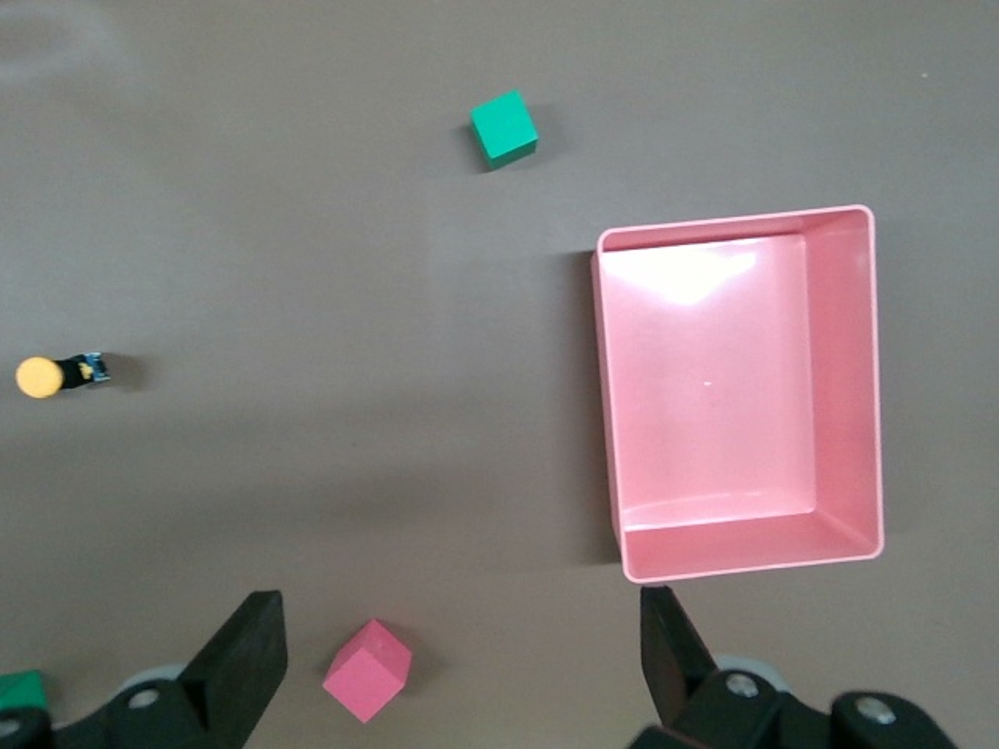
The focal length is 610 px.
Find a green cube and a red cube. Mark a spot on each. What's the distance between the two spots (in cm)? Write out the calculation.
Green cube: pixel (503, 127), depth ~ 55.0 cm
Red cube: pixel (369, 670), depth ~ 58.4 cm
Gap across the image ~ 53.0 cm
Depth gap = 58.4 - 55.0 = 3.4 cm
Distance = sqrt(gap across the image**2 + depth gap**2) = sqrt(53.0**2 + 3.4**2) = 53.1 cm
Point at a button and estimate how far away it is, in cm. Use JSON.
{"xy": [55, 375], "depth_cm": 51.4}
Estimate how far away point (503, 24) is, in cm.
58.5
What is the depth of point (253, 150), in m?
0.598
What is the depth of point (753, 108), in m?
0.597
